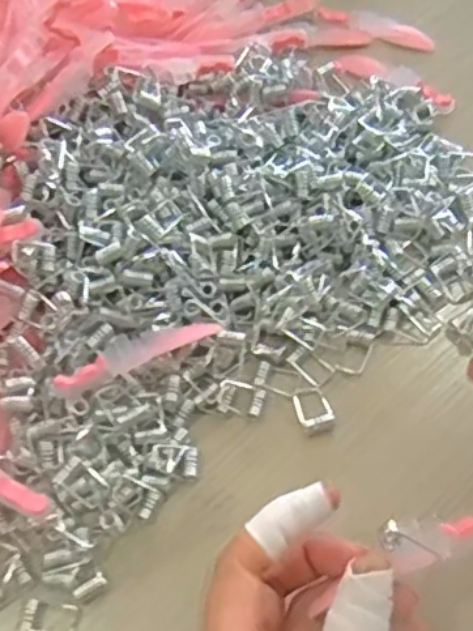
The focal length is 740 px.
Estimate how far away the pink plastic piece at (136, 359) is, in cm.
33.9
